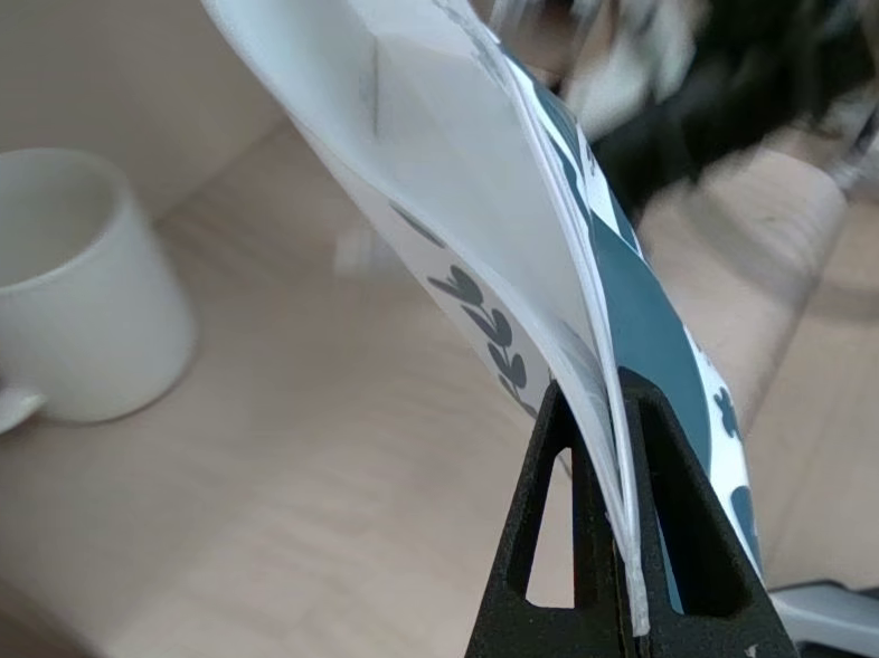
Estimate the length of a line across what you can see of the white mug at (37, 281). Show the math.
Actual span ≈ 12.7 cm
Edge pixels: (18, 150), (57, 419)
Apparent span = sqrt((57 - 18)^2 + (419 - 150)^2) = 272 px
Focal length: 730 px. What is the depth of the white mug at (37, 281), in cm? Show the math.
Depth = focal length * actual span / apparent span = 730 * 12.7 / 272 = 34.1 cm
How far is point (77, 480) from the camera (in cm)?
34.1
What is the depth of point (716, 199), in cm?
47.4
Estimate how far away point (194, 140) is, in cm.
44.8
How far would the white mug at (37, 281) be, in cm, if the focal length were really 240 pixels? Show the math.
Depth = focal length * actual span / apparent span = 240 * 12.7 / 272 = 11.2 cm
